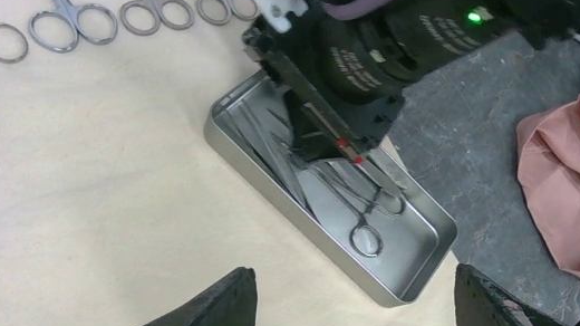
- How far ahead of the fingertips is the tray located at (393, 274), measured along the gripper's pointing direction?
1: 2.8 cm
2: 12.7 cm
3: 6.0 cm
4: 27.2 cm
- 2
- The tray is on the left or the right of the end effector?
1: right
2: left
- 1
